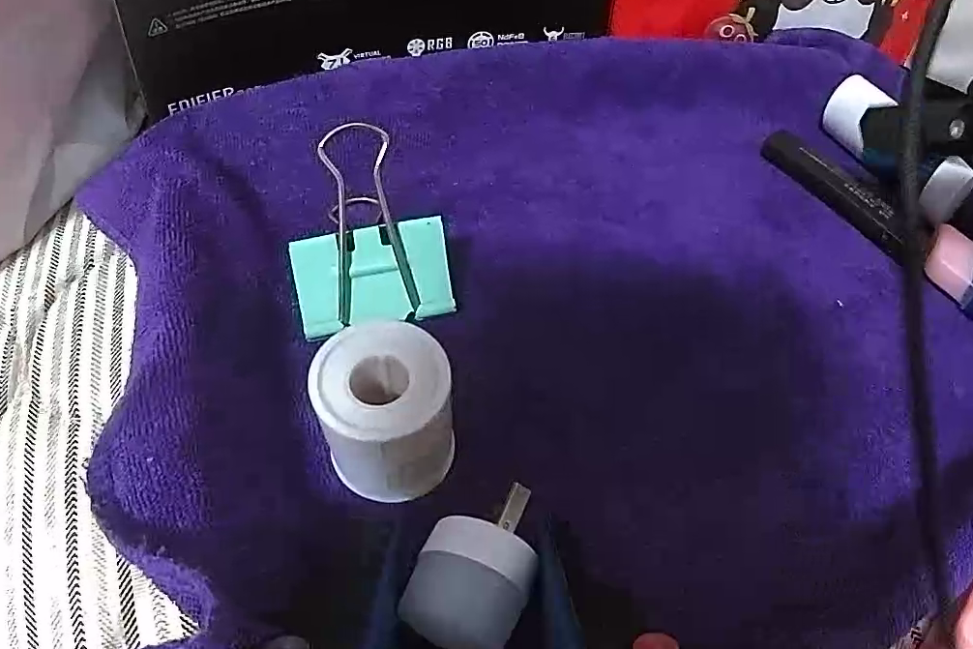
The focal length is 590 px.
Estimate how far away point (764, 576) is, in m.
0.123
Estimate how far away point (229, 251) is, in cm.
14.6
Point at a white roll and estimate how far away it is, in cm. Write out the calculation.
Location: (377, 384)
Endpoints: (376, 322), (385, 502)
Apparent size = sqrt((385 - 376)^2 + (502 - 322)^2) = 180 px
Real size: about 3.9 cm
Distance from the camera = focal length * real size / apparent size = 590 * 3.9 / 180 = 12.8 cm
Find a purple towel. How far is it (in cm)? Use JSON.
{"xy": [672, 345], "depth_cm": 15.9}
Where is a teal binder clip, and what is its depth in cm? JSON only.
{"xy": [388, 271], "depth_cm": 15.2}
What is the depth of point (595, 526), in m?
0.131
